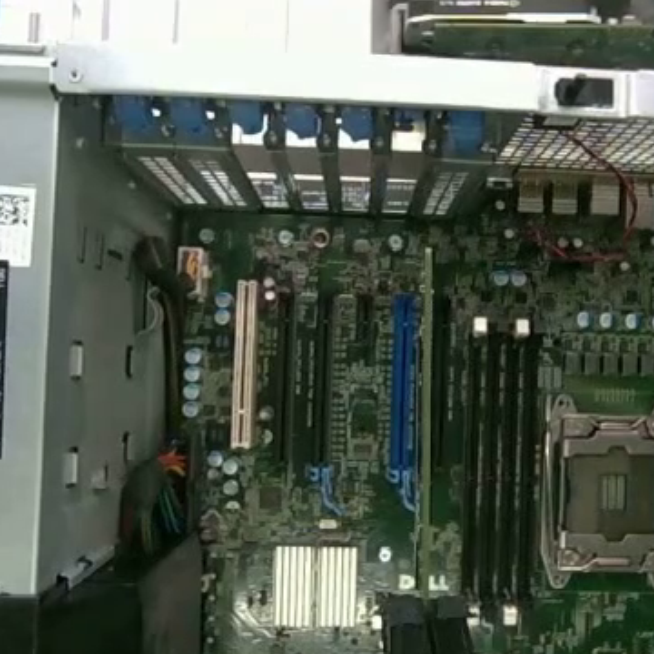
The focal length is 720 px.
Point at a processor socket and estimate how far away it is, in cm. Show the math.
Pixel: (614, 515)
Opposite edges: (615, 416), (615, 571)
Span in pixels = 571 - 416 = 155 px
Physical span ≈ 8.2 cm
Depth = focal length · physical span / span in pixels = 720 · 8.2 / 155 = 38.1 cm
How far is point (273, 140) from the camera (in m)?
0.27
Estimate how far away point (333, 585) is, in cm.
36.9
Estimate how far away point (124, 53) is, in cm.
22.9
